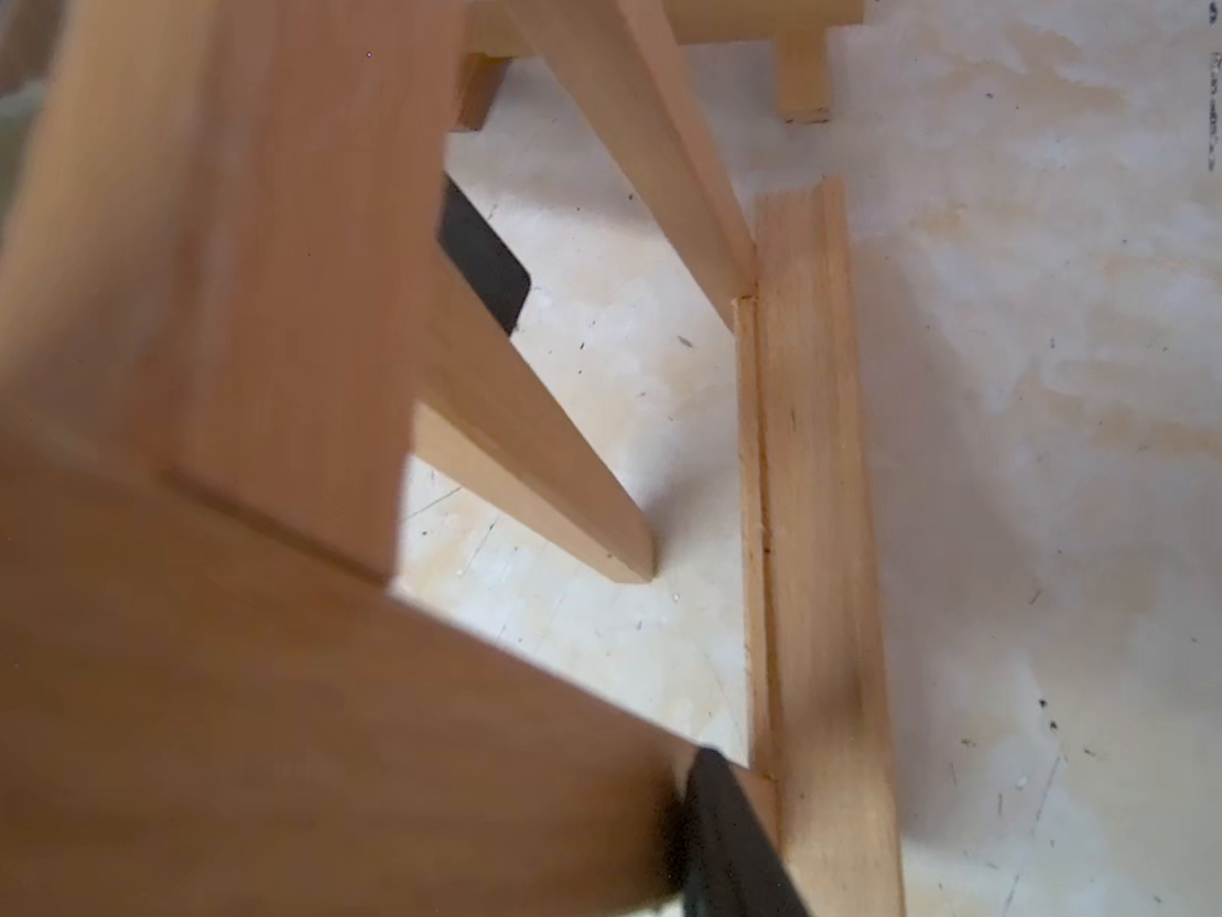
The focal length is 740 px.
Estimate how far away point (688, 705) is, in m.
0.24
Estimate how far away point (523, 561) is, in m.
0.27
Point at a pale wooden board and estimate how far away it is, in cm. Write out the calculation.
Pixel: (832, 759)
Edges: (768, 587), (876, 579)
Apparent span = sqrt((876 - 768)**2 + (587 - 579)**2) = 108 px
Actual span ~ 2.6 cm
Distance from the camera = focal length * actual span / apparent span = 740 * 2.6 / 108 = 17.8 cm
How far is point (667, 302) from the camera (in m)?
0.29
